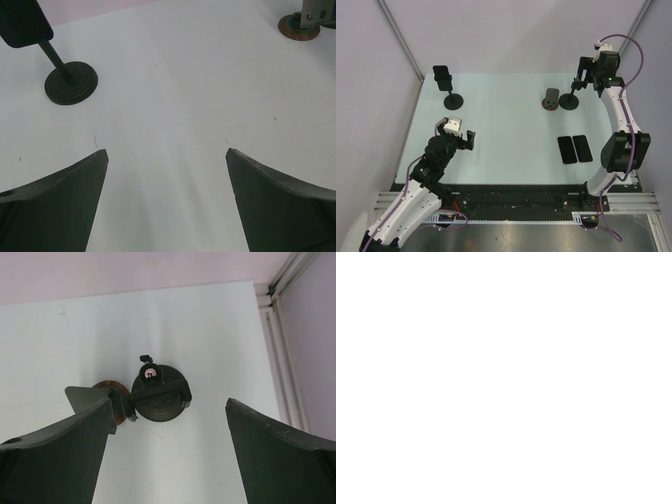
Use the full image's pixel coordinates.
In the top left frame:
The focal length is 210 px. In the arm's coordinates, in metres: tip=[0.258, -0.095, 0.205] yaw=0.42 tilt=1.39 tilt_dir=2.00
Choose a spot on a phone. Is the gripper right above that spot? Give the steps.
Phone: pixel (23, 21)
Going straight down, the gripper lands at: (177, 200)
Gap right in the picture ≈ -0.215 m
Gap up in the picture ≈ 0.225 m
Picture right, in the arm's axes = (cos(yaw), sin(yaw)) = (cos(0.42), sin(0.42)) = (0.913, 0.408)
Picture up, in the arm's axes = (-sin(yaw), cos(yaw)) = (-0.408, 0.913)
Move = gap right × picture right + gap up × picture up = -0.215 × (0.913, 0.408) + 0.225 × (-0.408, 0.913) = (-0.288, 0.118) m
Goal = tip + move = (0.258, -0.095) + (-0.288, 0.118) = (-0.030, 0.023) m
Length of the move = √((-0.288)² + 0.118²) = 0.311 m
Lined up (within 0.02 m)? 0.311 ≥ 0.02, so no
